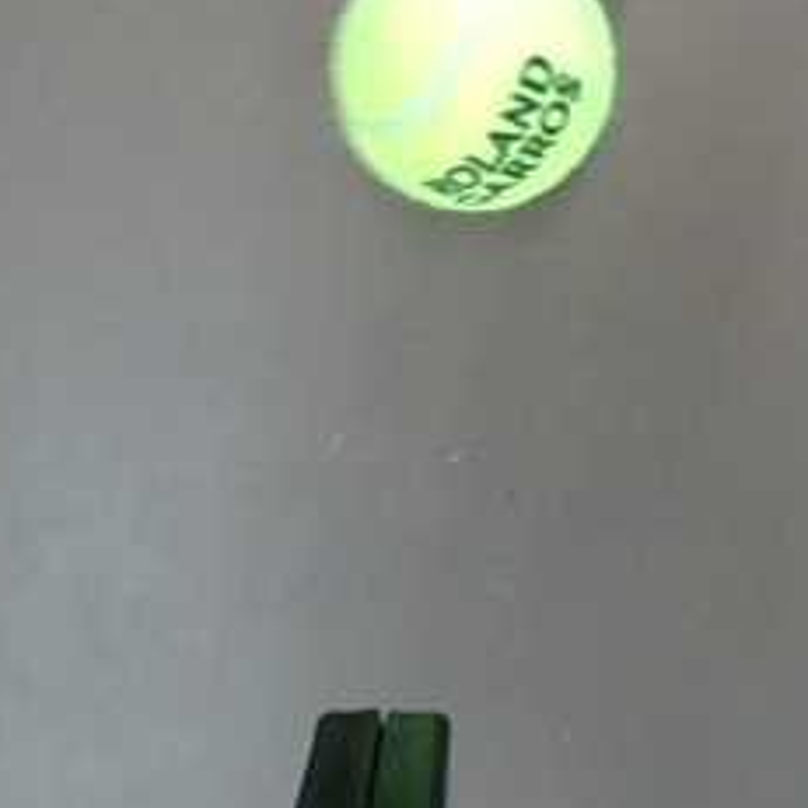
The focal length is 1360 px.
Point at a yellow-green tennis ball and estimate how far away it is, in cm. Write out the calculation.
Pixel: (473, 75)
Endpoints: (330, 71), (617, 71)
Span in the image = 617 − 330 = 287 px
Actual span ≈ 6.5 cm
Depth = focal length × actual span / span in the image = 1360 × 6.5 / 287 = 30.8 cm
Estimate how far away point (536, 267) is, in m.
0.390
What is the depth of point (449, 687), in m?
0.444
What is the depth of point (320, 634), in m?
0.433
